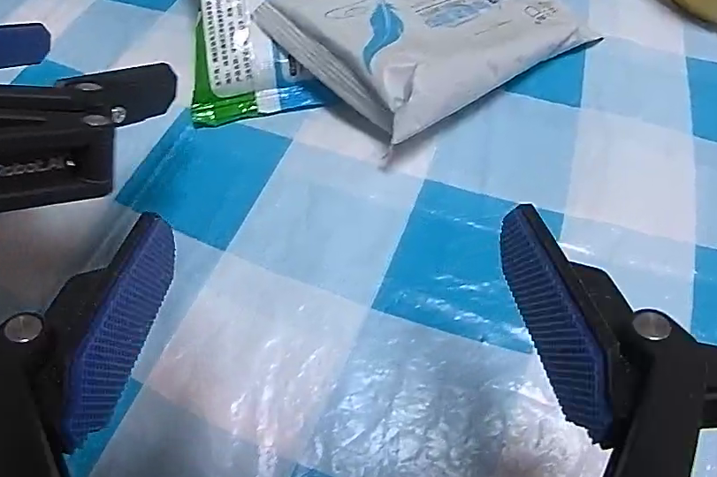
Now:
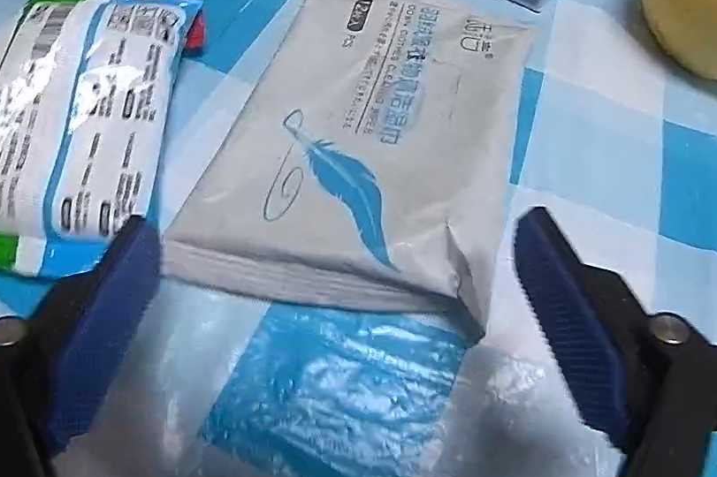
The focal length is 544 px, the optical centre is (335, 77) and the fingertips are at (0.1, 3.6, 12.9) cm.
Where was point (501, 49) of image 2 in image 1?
[555, 16]
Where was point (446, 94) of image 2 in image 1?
[521, 45]
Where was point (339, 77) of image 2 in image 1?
[441, 40]
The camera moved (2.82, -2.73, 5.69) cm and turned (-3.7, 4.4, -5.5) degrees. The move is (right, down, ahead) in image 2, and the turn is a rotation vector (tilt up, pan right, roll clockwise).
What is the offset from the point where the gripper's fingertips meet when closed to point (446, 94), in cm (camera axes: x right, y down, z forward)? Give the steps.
In image 1: (521, 45)
Lens distortion: small
Corrected for the turn = (521, 45) rotated by (3.7, -4.4, 5.5) degrees = (480, 26)
Disparity in y = 26 - 94 = -68 px
Pixels from centre = 26 - 77 = -51 px
Depth = (focal length * move down - pixels from centre * move ahead) / disparity = (544 * (-2.73) - (-51) * 5.69) / (-68) = (-1485.12 - (-290.19)) / (-68) = -1194.93 / (-68) = 17.6 cm
Right of the camera = (x - centre x) * depth / focal length = (446 - 335) * 17.6 / 544 = 3.6 cm
Down from the camera = (y - centre y) * depth / focal length = (94 - 77) * 17.6 / 544 = 0.6 cm
Offset = (right, down, depth) - fingertips = (3.6, 0.6, 17.6) - (0.1, 3.6, 12.9) = (3.5, -3.0, 4.7) cm
Between the fingers? no
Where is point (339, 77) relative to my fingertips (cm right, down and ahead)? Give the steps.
In image 1: (441, 40)
Lens distortion: small
Corrected for the turn = (441, 40) rotated by (3.7, -4.4, 5.5) degrees = (403, 14)
Disparity in x = 403 - 339 = 64 px
Pixels from centre = 403 - 335 = 68 px
Depth = (focal length * move right - pixels from centre * move ahead) / disparity = (544 * 2.82 - 68 * 5.69) / 64 = (1534.08 - 386.92) / 64 = 1147.16 / 64 = 17.9 cm
Right of the camera = (x - centre x) * depth / focal length = (339 - 335) * 17.9 / 544 = 0.1 cm
Down from the camera = (y - centre y) * depth / focal length = (77 - 77) * 17.9 / 544 = 0.0 cm
Offset = (right, down, depth) - fingertips = (0.1, 0.0, 17.9) - (0.1, 3.6, 12.9) = (0.0, -3.6, 5.0) cm
Between the fingers? no
